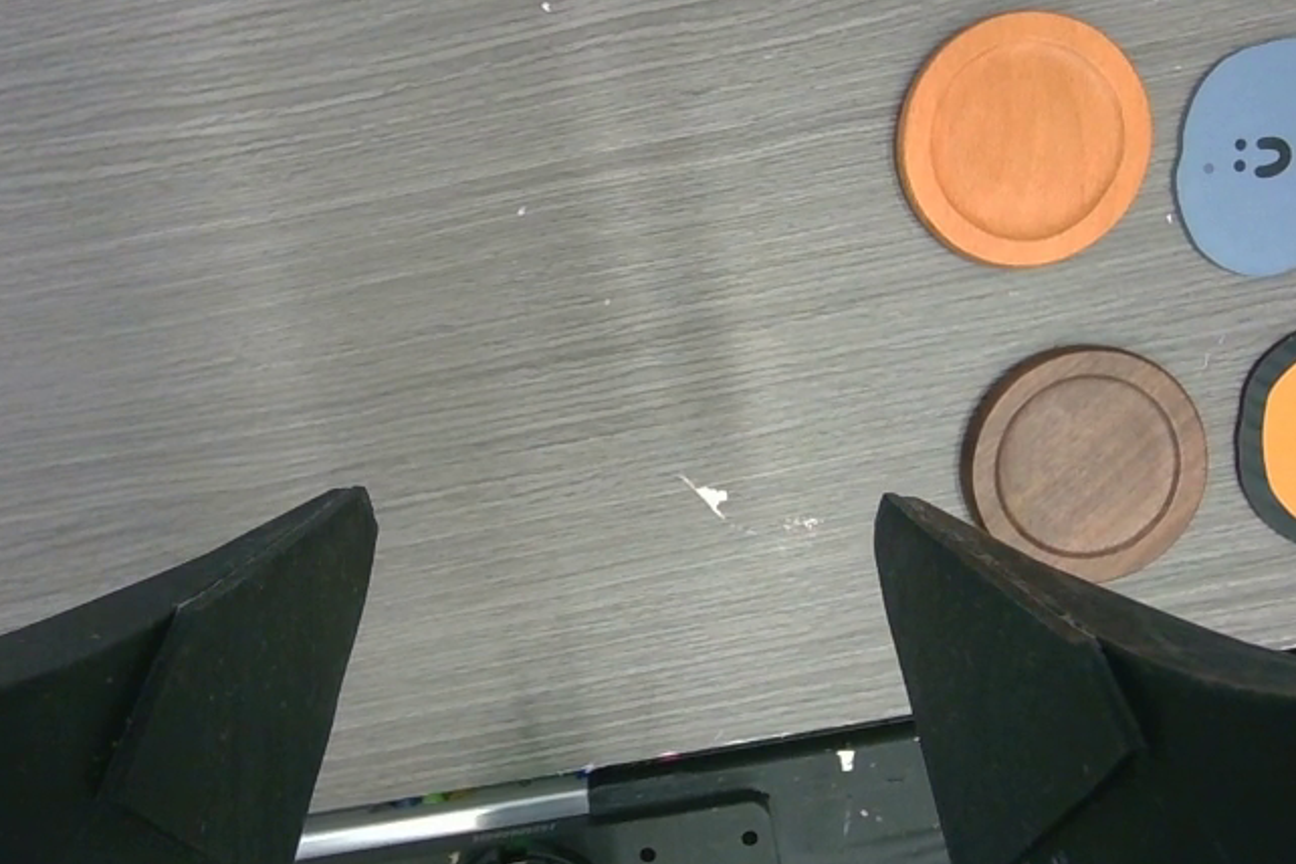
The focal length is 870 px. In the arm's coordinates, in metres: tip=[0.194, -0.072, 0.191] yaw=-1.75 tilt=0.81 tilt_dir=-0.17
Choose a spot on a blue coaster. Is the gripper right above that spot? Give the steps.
Blue coaster: at (1294, 154)
Where the gripper would land: (628, 418)
Error right in the picture: about 0.242 m
Error up in the picture: about 0.098 m
Picture right, in the arm's axes = (cos(yaw), sin(yaw)) = (cos(-1.75), sin(-1.75)) = (-0.178, -0.984)
Picture up, in the arm's axes = (-sin(yaw), cos(yaw)) = (0.984, -0.178)
Move = error right * picture right + error up * picture up = 0.242 * (-0.178, -0.984) + 0.098 * (0.984, -0.178) = (0.053, -0.256) m
Target = tip + move = (0.194, -0.072) + (0.053, -0.256) = (0.247, -0.328) m
Distance to move = sqrt(0.053^2 + (-0.256)^2) = 0.261 m
Lined up (within 0.02 m)? 0.261 >= 0.02, so no
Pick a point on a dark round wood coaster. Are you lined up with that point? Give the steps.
Dark round wood coaster: at (1087, 467)
Where the gripper would land: (628, 418)
Error right in the picture: about 0.171 m
Error up in the picture: about -0.017 m
Picture right, in the arm's axes = (cos(yaw), sin(yaw)) = (cos(-1.75), sin(-1.75)) = (-0.178, -0.984)
Picture up, in the arm's axes = (-sin(yaw), cos(yaw)) = (0.984, -0.178)
Move = error right * picture right + error up * picture up = 0.171 * (-0.178, -0.984) + (-0.017) * (0.984, -0.178) = (-0.047, -0.165) m
Target = tip + move = (0.194, -0.072) + (-0.047, -0.165) = (0.147, -0.237) m
Distance to move = sqrt((-0.047)^2 + (-0.165)^2) = 0.172 m
Lined up (within 0.02 m)? 0.172 >= 0.02, so no
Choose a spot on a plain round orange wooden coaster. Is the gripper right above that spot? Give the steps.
Plain round orange wooden coaster: at (1026, 130)
Where the gripper would land: (628, 418)
Error right in the picture: about 0.143 m
Error up in the picture: about 0.105 m
Picture right, in the arm's axes = (cos(yaw), sin(yaw)) = (cos(-1.75), sin(-1.75)) = (-0.178, -0.984)
Picture up, in the arm's axes = (-sin(yaw), cos(yaw)) = (0.984, -0.178)
Move = error right * picture right + error up * picture up = 0.143 * (-0.178, -0.984) + 0.105 * (0.984, -0.178) = (0.078, -0.159) m
Target = tip + move = (0.194, -0.072) + (0.078, -0.159) = (0.272, -0.231) m
Distance to move = sqrt(0.078^2 + (-0.159)^2) = 0.177 m
Lined up (within 0.02 m)? 0.177 >= 0.02, so no
